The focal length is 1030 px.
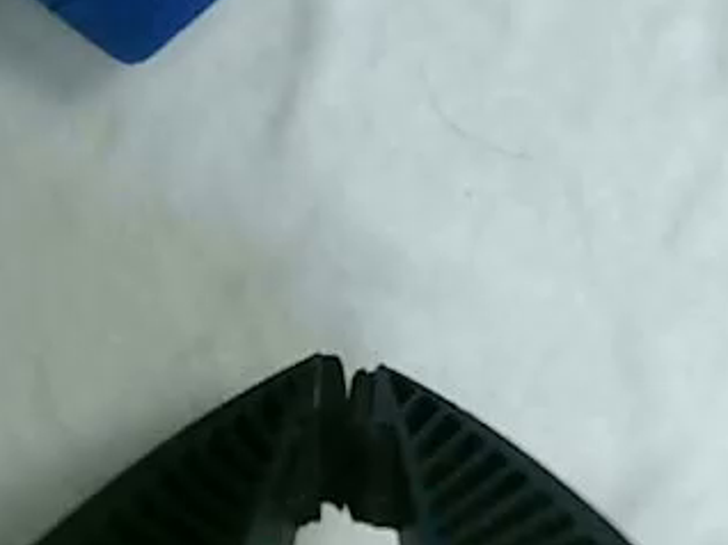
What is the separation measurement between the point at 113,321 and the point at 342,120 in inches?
1.54

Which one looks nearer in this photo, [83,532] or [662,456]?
[83,532]

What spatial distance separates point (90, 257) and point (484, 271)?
5.1 centimetres

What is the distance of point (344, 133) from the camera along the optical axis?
13.5 cm

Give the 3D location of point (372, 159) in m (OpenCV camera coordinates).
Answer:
(0.001, -0.015, 0.136)

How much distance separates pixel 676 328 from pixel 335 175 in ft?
0.17

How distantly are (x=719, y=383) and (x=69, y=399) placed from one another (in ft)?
0.28

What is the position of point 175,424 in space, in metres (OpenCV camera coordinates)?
(-0.024, 0.019, 0.132)

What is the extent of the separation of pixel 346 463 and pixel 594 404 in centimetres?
3.5

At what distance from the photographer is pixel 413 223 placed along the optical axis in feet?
0.45

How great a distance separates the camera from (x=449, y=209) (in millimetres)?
136

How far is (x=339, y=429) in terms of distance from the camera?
124mm

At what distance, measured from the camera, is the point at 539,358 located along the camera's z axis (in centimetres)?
13.6

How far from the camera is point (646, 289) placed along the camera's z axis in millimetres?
138

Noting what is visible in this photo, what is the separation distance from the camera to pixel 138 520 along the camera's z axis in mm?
98

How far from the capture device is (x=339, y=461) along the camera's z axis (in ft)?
0.41

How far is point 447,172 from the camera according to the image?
0.14 m

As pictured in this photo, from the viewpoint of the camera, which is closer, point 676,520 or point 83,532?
point 83,532

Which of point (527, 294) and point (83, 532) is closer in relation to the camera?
point (83, 532)

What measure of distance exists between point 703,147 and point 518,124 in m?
0.03

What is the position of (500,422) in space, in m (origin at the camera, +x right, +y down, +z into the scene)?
(0.018, 0.020, 0.135)
